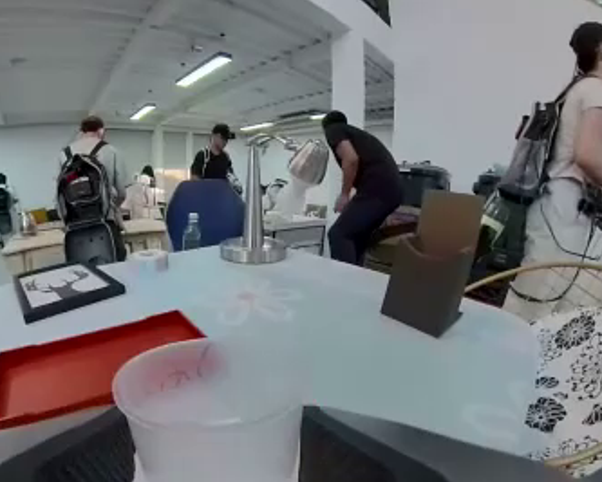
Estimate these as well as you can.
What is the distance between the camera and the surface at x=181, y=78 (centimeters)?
317.8cm
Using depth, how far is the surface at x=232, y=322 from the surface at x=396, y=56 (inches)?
142.4in
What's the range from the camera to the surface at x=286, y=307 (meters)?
0.350m
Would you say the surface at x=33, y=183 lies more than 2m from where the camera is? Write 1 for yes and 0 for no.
1
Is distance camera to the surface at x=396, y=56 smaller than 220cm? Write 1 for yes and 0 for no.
0
